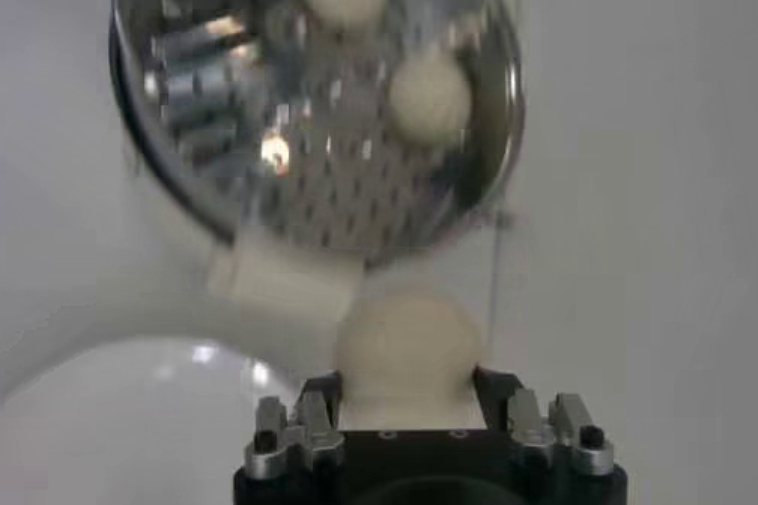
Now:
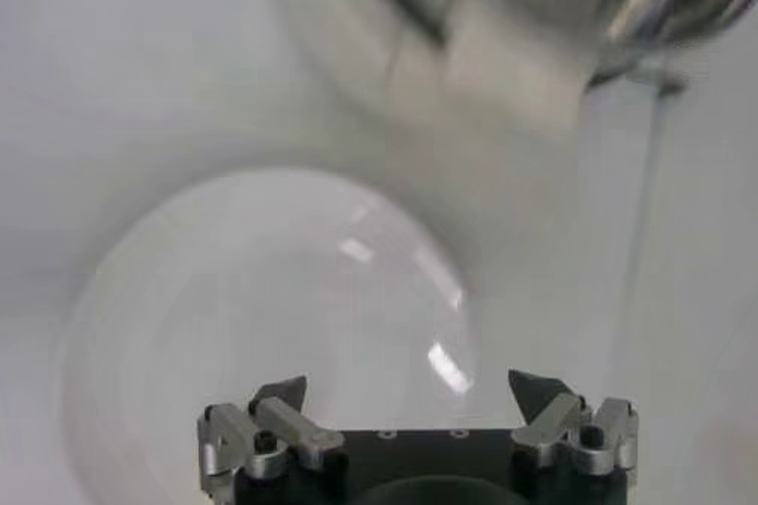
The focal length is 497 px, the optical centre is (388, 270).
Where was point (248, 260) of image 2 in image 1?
[111, 419]
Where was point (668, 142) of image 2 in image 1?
[506, 262]
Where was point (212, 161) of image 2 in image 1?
[76, 333]
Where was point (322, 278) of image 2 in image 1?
[185, 426]
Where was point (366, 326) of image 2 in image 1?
[230, 464]
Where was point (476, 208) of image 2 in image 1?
[332, 341]
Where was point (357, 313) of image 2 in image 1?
[220, 453]
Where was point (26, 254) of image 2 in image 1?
out of view
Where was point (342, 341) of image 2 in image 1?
[207, 481]
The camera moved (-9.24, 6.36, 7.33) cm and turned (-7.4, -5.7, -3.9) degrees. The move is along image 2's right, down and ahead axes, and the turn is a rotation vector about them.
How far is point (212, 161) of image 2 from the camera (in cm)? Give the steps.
Same point in image 1: (76, 333)
Lens distortion: small
Corrected for the turn = (76, 333) rotated by (7.4, 5.7, 3.9) degrees = (141, 248)
Shift in y = 248 - 161 = 87 px
Pixels from centre = 248 - 270 = -22 px
Depth = (focal length · move down - pixels from centre · move ahead) / shift = (497 · 6.36 - (-22) · 7.33) / 87 = (3160.92 - (-161.26)) / 87 = 3322.18 / 87 = 38.2 cm
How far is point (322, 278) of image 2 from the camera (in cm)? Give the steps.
Same point in image 1: (185, 426)
Lens distortion: small
Corrected for the turn = (185, 426) rotated by (7.4, 5.7, 3.9) degrees = (238, 342)
Shift in x = 238 - 322 = -84 px
Pixels from centre = 238 - 388 = -150 px
Depth = (focal length · move right - pixels from centre · move ahead) / shift = (497 · (-9.24) - (-150) · 7.33) / (-84) = (-4592.28 - (-1099.5)) / (-84) = -3492.78 / (-84) = 41.6 cm
